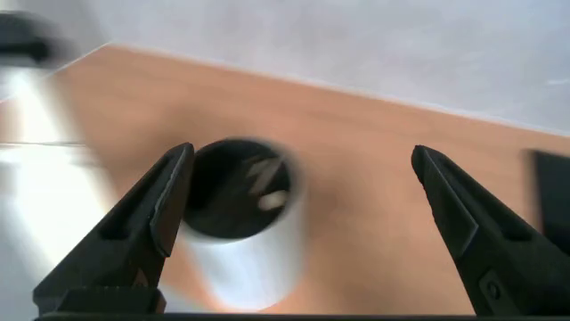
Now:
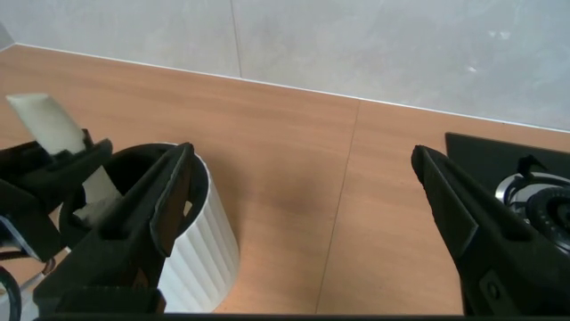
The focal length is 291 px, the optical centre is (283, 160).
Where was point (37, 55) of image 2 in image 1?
[125, 53]
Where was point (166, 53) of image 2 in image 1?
[239, 54]
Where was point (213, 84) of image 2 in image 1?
[280, 85]
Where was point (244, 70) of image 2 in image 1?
[311, 73]
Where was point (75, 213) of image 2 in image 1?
hidden
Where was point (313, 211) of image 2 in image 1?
[378, 216]
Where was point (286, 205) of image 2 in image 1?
[350, 207]
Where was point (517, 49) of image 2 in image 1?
out of view
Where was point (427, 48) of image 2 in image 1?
[510, 58]
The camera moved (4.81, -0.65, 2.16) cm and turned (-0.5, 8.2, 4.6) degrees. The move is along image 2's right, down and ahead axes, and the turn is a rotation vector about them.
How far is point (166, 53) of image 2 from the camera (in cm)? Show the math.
In image 1: (239, 54)
Lens distortion: small
With the camera's turn undone = (239, 54) rotated by (0.5, -8.2, -4.6) degrees = (186, 53)
Parallax in x = 186 - 166 = 20 px
Pixels from centre = 186 - 283 = -97 px
Depth = (focal length * move right - pixels from centre * move ahead) / parallax = (291 * 4.81 - (-97) * 2.16) / 20 = (1399.71 - (-209.52)) / 20 = 1609.23 / 20 = 80.5 cm
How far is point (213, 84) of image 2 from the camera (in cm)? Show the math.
In image 1: (280, 85)
Lens distortion: small
With the camera's turn undone = (280, 85) rotated by (0.5, -8.2, -4.6) degrees = (232, 83)
Parallax in x = 232 - 213 = 19 px
Pixels from centre = 232 - 283 = -51 px
Depth = (focal length * move right - pixels from centre * move ahead) / parallax = (291 * 4.81 - (-51) * 2.16) / 19 = (1399.71 - (-110.16)) / 19 = 1509.87 / 19 = 79.5 cm
